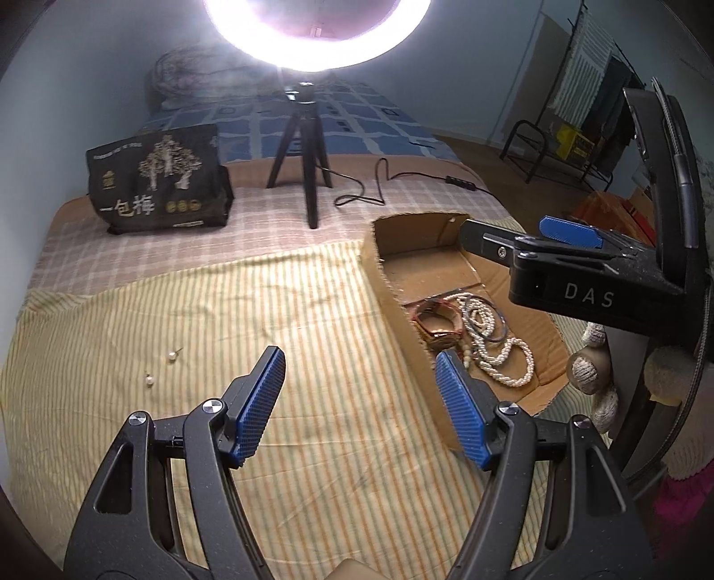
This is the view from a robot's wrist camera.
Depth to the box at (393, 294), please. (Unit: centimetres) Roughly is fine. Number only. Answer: 25
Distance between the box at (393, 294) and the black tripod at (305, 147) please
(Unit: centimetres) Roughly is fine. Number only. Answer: 23
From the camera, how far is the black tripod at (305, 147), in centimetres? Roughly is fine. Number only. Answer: 33
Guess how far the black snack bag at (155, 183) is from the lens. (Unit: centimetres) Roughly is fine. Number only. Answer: 28
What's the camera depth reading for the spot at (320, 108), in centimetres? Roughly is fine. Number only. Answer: 80
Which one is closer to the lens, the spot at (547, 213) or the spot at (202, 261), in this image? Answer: spot at (202, 261)
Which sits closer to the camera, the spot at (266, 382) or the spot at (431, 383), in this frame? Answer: spot at (266, 382)
